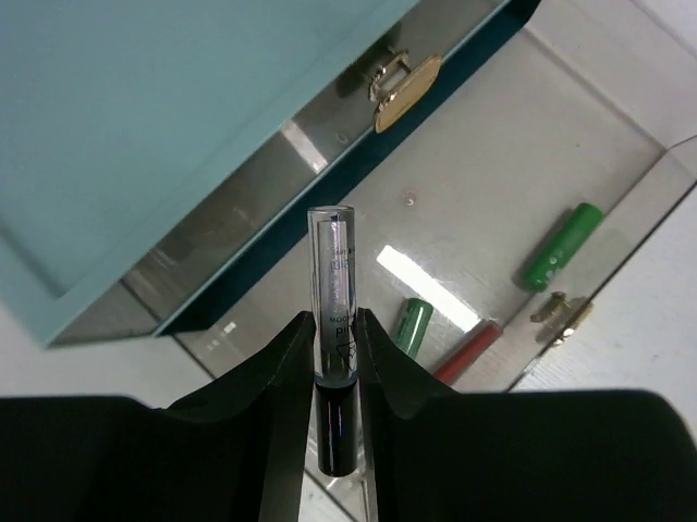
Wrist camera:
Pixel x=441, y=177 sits 30 cm from the camera.
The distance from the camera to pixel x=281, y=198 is 22 cm.
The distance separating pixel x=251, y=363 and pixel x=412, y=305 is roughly 21 cm.
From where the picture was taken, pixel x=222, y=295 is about 29 cm away.
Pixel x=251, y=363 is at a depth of 10 cm.
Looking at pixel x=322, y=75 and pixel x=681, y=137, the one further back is pixel x=681, y=137.
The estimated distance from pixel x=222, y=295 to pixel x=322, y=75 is 19 cm.
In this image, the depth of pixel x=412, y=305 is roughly 29 cm.
